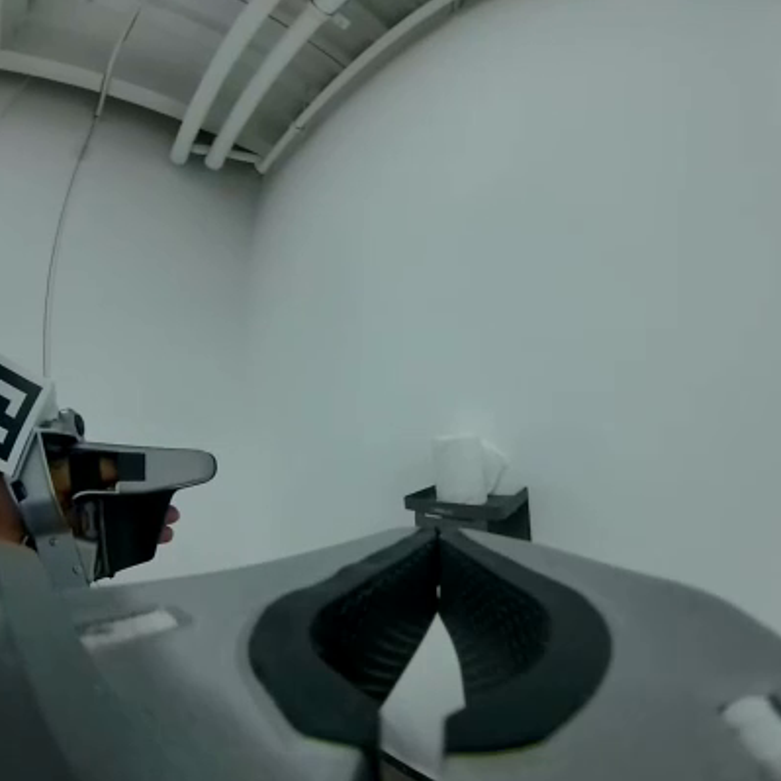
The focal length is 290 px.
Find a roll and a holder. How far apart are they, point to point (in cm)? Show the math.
Roll: pixel (466, 464), depth ≈ 44.4 cm
Holder: pixel (466, 509), depth ≈ 40.7 cm
Gap across the image ≈ 5.8 cm
Depth gap = 44.4 - 40.7 = 3.7 cm
Distance = √(gap across the image² + depth gap²) = √(5.8² + 3.7²) = 6.9 cm
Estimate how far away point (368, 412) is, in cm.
67.0
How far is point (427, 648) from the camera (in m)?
0.540
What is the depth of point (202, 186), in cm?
108.9
